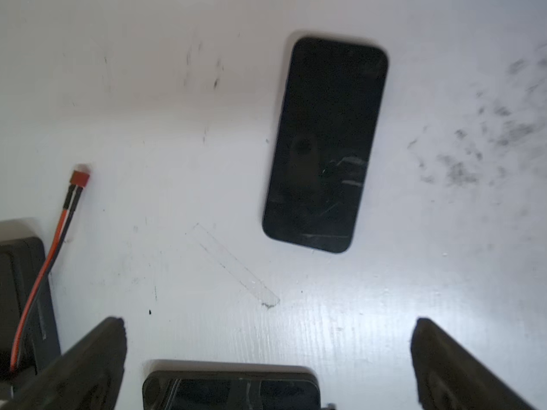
Gripper-to-phone @ (336, 77) alignment offset, please.
Answer: Right by 2 in; up by 2 in
Along the gripper's axis, how far is the phone @ (336, 77) ahead of the jaws?
Answer: 6 in
